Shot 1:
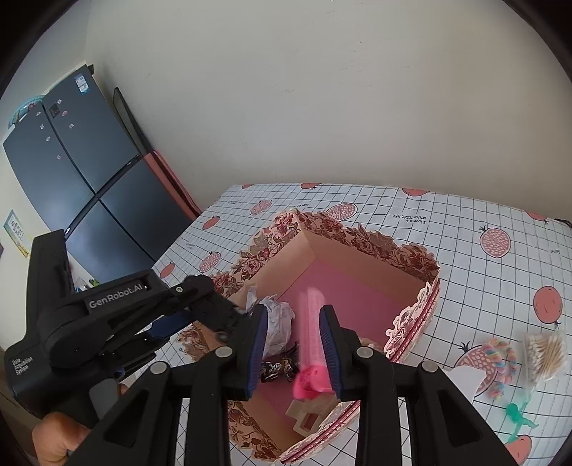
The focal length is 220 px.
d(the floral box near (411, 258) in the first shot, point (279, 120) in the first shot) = 54.1 cm
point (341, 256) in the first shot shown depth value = 31.3 cm
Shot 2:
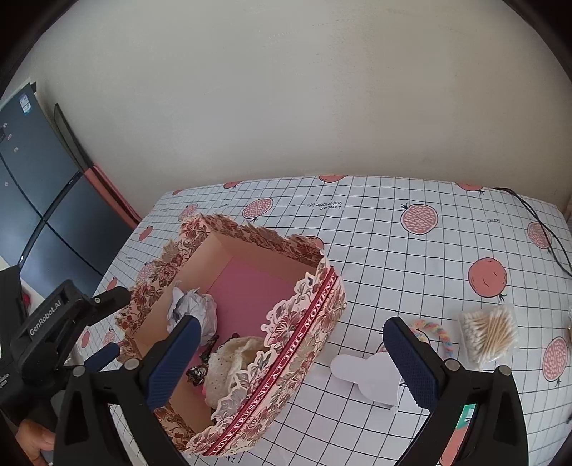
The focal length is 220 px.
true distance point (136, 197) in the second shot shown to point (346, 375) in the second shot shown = 134.7 cm
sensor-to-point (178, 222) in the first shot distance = 128.3 cm
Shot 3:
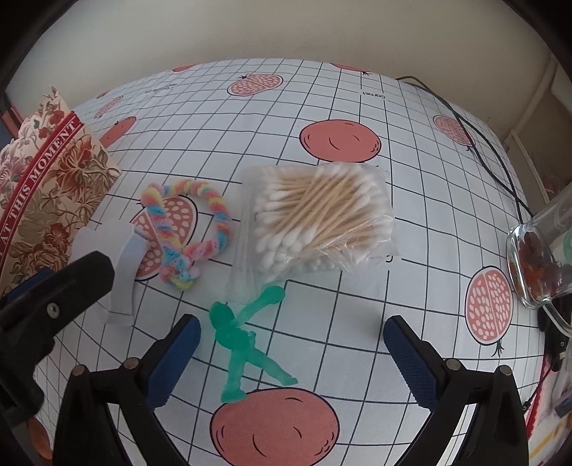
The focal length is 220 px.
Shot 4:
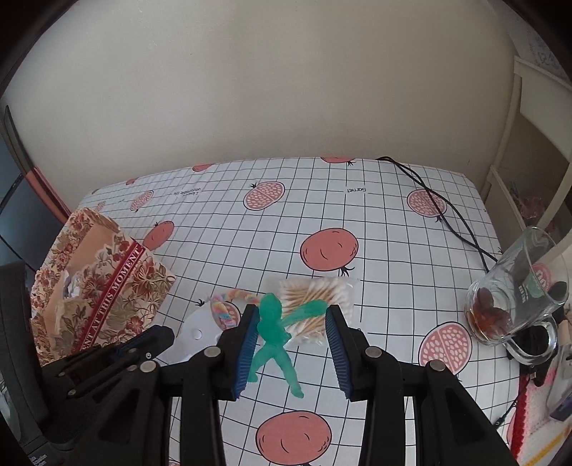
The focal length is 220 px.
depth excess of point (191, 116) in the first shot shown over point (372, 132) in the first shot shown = 29.9 cm
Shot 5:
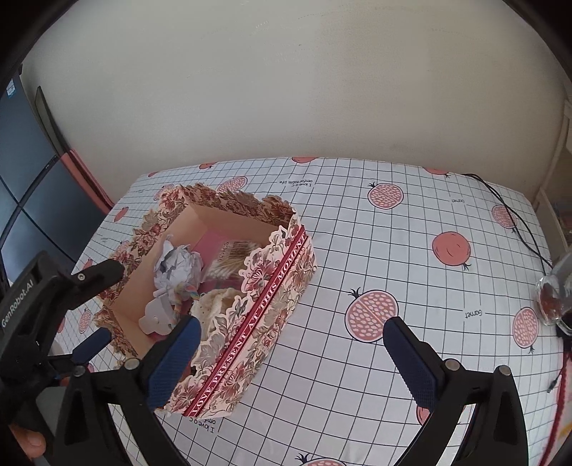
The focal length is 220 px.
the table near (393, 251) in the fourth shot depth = 24.9 cm
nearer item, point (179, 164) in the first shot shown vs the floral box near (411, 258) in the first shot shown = The floral box near (411, 258) in the first shot shown
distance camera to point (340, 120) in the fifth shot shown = 42.0 cm
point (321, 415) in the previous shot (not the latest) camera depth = 16.2 cm
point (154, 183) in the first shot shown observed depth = 112.3 cm
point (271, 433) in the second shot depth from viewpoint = 19.4 cm
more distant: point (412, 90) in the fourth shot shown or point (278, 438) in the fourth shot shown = Point (412, 90) in the fourth shot shown
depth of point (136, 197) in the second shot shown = 102.4 cm
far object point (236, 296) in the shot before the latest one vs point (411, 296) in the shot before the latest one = Point (236, 296) in the shot before the latest one
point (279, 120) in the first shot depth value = 55.0 cm
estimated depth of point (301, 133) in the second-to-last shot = 40.8 cm
